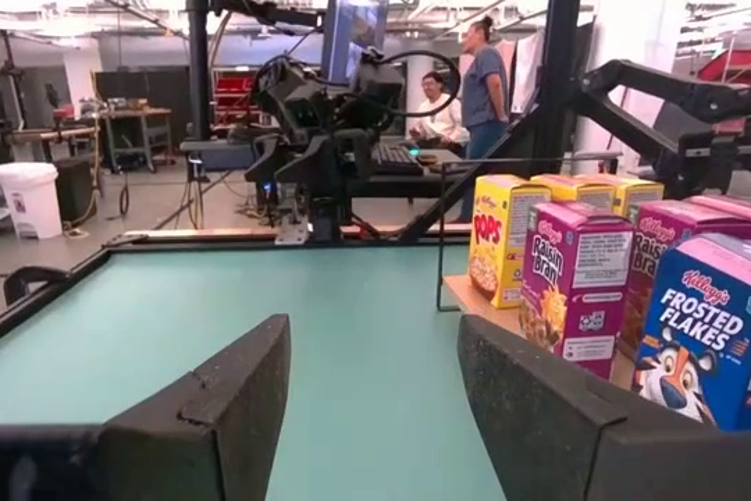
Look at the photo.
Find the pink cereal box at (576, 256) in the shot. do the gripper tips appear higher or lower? Lower.
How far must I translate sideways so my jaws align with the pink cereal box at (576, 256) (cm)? 14.8 centimetres to the right.
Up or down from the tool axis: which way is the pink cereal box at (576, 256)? Down.
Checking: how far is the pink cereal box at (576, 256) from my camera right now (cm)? 29.4 centimetres.
